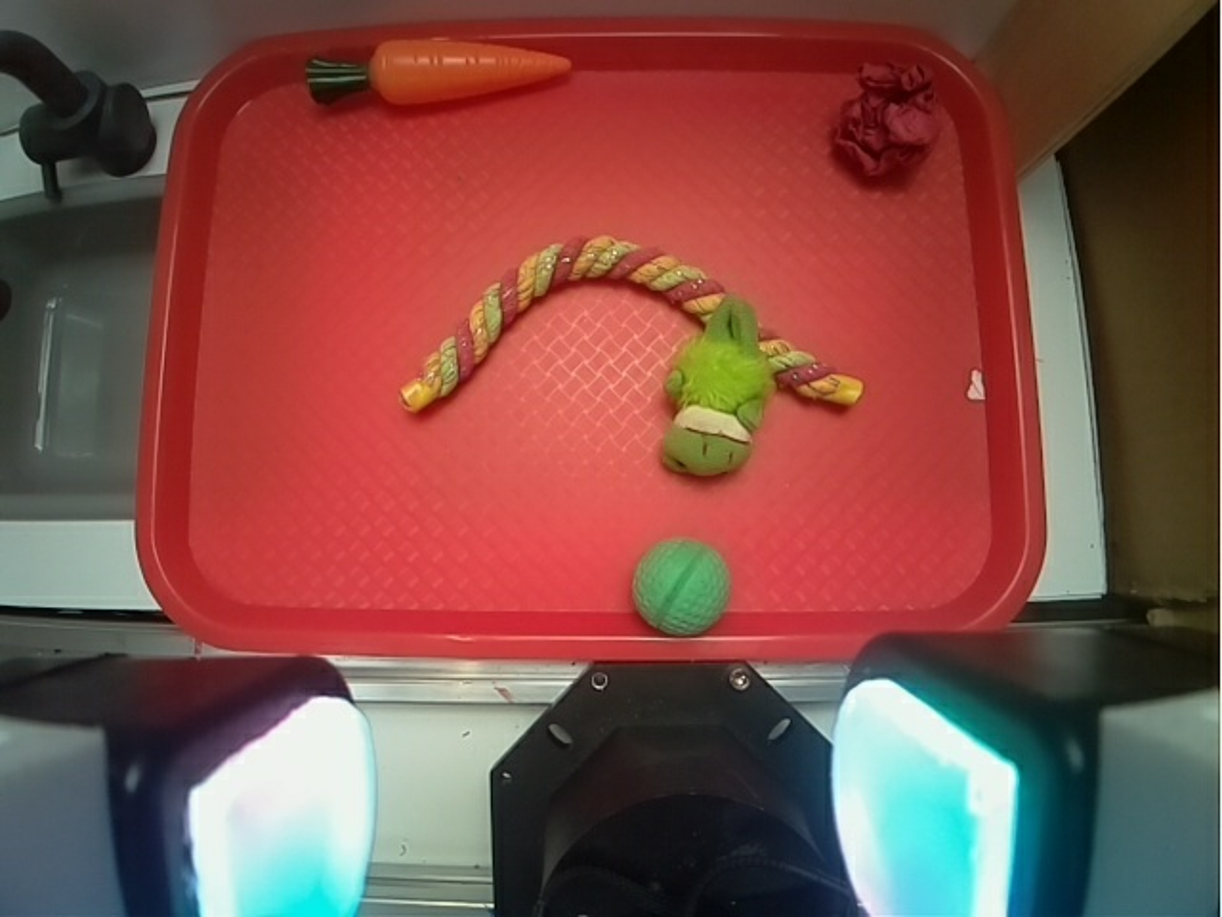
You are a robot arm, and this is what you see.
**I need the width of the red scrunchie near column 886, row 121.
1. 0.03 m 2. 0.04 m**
2

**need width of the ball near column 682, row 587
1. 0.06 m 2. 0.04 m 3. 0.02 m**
2

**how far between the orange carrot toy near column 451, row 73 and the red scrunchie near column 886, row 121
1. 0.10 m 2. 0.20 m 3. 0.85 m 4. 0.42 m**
2

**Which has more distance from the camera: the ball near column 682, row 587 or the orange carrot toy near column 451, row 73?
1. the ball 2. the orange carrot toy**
2

